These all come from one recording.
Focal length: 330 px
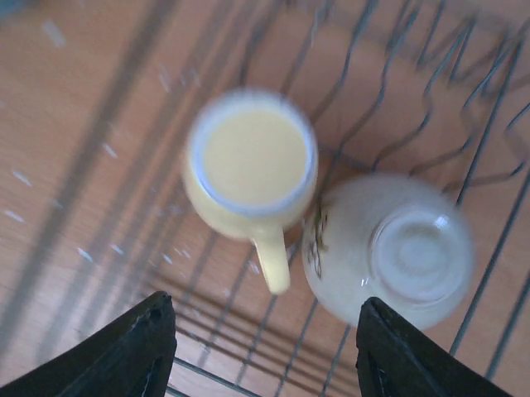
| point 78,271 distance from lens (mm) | 257 |
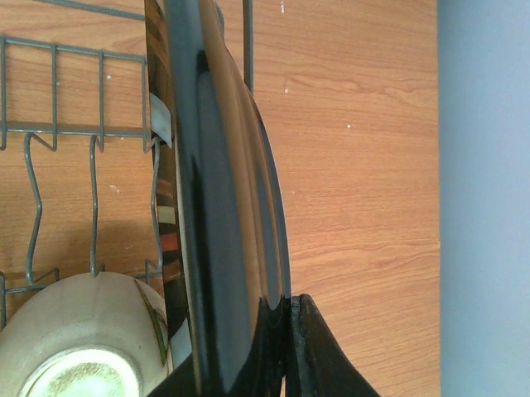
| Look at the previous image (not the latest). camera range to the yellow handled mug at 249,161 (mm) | 146 |
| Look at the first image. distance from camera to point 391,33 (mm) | 281 |
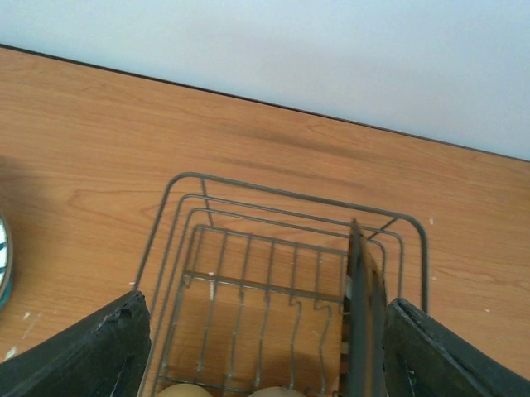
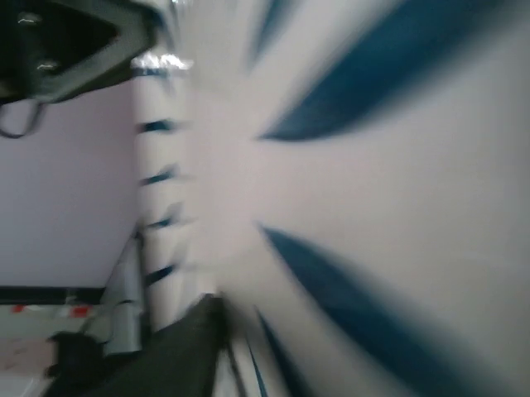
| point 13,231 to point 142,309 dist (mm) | 291 |
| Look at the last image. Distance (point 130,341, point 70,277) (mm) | 280 |
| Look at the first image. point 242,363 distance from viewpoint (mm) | 258 |
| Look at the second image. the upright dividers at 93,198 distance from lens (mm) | 243 |
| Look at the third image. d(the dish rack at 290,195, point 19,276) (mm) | 322 |
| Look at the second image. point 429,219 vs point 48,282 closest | point 48,282 |
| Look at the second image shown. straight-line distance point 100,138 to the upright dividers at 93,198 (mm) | 46 |
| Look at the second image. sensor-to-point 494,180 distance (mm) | 381 |
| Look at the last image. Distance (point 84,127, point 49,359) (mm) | 337 |
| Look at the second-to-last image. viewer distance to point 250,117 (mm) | 474 |
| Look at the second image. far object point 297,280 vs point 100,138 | point 297,280 |
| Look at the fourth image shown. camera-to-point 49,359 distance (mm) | 379 |
